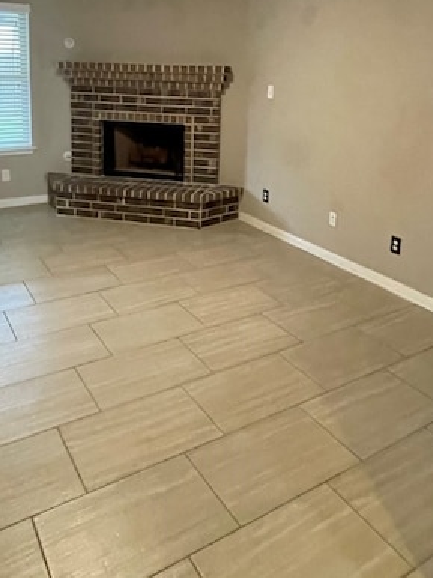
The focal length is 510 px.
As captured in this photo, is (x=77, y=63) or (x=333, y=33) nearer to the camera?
(x=333, y=33)

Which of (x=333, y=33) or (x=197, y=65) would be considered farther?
(x=197, y=65)

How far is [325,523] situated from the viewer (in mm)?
2001

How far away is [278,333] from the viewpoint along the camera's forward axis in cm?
308

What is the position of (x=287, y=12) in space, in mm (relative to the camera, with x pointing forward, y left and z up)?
(3786, -599, 2275)

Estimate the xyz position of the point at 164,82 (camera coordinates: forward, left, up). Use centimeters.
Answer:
(459, 50, 200)

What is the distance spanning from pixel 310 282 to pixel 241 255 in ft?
2.21

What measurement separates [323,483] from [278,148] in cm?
288

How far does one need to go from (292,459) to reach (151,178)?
3.53 m

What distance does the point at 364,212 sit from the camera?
143 inches

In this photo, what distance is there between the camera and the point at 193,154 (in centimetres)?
488

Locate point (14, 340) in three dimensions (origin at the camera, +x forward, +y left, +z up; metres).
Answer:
(2.91, 1.08, -0.23)

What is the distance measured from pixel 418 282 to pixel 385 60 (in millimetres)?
1461

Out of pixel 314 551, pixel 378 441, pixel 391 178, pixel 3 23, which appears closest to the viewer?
pixel 314 551

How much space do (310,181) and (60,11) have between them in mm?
2908

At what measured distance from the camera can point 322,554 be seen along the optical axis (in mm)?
1900

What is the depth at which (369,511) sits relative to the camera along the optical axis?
2.05 m

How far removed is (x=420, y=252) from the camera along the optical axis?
3.33m

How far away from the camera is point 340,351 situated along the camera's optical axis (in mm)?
2935

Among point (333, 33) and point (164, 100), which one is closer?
point (333, 33)

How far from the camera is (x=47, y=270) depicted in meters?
3.75

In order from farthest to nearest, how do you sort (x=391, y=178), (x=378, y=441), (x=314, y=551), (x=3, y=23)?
1. (x=3, y=23)
2. (x=391, y=178)
3. (x=378, y=441)
4. (x=314, y=551)

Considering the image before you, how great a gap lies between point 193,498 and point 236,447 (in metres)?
0.29
